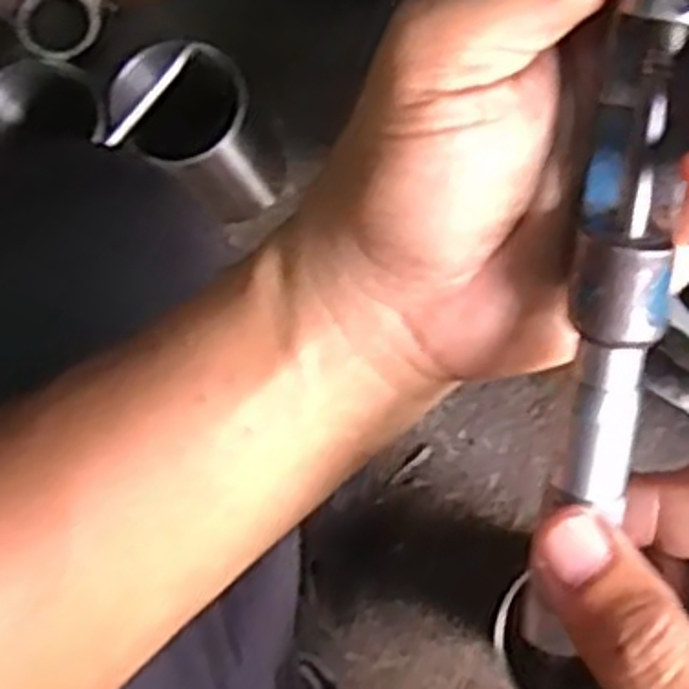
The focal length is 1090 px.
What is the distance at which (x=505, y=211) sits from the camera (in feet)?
0.76

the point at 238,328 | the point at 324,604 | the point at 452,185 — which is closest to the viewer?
the point at 452,185

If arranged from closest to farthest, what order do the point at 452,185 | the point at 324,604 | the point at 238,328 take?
1. the point at 452,185
2. the point at 238,328
3. the point at 324,604

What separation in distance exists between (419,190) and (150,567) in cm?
11.4

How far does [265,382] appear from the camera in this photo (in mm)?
258

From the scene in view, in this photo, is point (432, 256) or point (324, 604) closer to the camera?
point (432, 256)

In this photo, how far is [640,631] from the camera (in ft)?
0.71

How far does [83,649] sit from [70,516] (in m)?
0.04

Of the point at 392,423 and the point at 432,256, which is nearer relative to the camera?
the point at 432,256

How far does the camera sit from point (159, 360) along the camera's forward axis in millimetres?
265

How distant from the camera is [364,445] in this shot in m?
0.28

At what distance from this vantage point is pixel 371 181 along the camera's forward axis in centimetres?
22.4

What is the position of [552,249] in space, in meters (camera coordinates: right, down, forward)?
(0.047, -0.021, 0.241)

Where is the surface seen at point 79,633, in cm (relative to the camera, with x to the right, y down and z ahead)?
(-6.0, 6.5, 28.1)

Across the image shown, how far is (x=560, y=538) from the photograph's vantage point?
22.7cm

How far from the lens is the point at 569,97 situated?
235 mm

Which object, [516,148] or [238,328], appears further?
[238,328]

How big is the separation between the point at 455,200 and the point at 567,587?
0.267 ft

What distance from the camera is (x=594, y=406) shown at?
22.9 cm

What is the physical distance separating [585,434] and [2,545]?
0.14 meters

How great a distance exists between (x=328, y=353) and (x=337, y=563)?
1.495 ft

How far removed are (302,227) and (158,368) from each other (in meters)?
0.05

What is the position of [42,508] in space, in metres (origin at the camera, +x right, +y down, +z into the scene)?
(-0.066, 0.035, 0.270)
